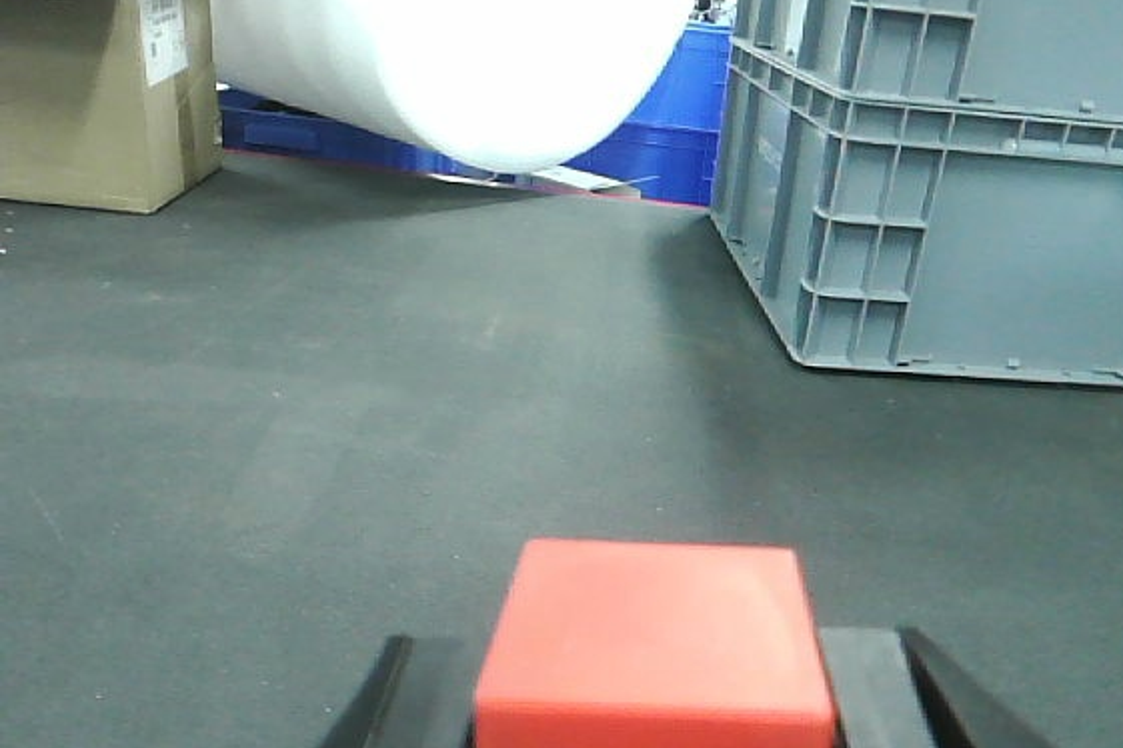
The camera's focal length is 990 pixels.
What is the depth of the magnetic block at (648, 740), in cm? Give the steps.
Real span ≈ 3.1 cm
Opposite edges: (477, 740), (831, 740)
Span in the image = 831 - 477 = 354 px
Depth = focal length × real span / span in the image = 990 × 3.1 / 354 = 8.7 cm
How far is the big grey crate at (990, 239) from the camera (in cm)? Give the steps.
Real span ≈ 21.6 cm
Opposite edges: (967, 375), (1011, 117)
Span in the image = √((1011 - 967)² + (375 - 117)²) = 262 px
Depth = focal length × real span / span in the image = 990 × 21.6 / 262 = 81.6 cm
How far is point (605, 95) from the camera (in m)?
1.322
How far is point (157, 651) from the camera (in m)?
0.469
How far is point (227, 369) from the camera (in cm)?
75.3
